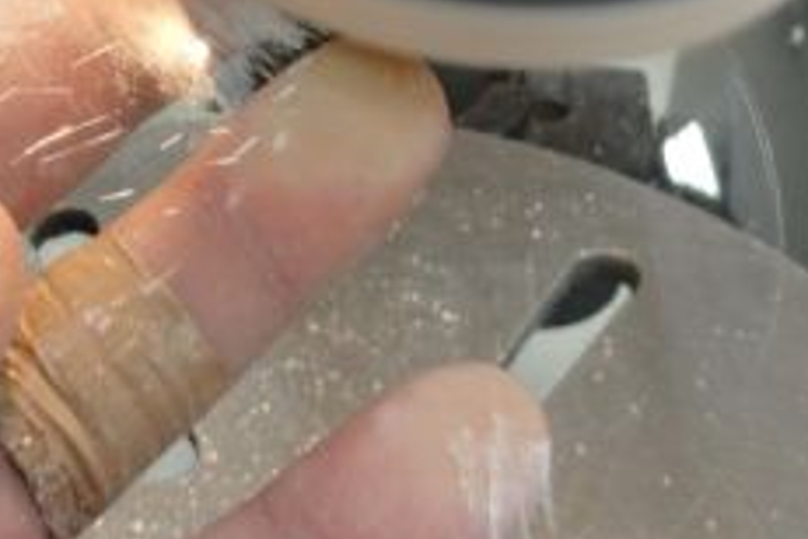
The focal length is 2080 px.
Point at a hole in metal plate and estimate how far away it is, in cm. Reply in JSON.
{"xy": [571, 320], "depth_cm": 48.1}
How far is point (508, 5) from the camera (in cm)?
31.0
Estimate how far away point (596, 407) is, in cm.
47.3
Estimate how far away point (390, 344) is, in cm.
47.3
